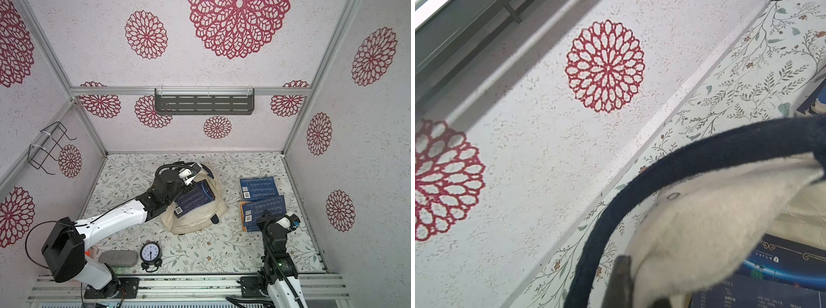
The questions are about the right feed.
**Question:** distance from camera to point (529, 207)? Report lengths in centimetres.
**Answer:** Point (529, 207) sits about 53.8 cm away.

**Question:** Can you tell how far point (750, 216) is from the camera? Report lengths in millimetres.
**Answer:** 78 mm.

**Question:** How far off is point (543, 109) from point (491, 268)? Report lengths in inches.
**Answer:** 12.5 in or so.

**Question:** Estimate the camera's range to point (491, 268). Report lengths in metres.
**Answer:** The depth is 0.550 m.

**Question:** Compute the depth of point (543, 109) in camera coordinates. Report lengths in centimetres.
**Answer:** Point (543, 109) sits about 47.1 cm away.

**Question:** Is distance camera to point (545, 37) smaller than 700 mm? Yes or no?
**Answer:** Yes

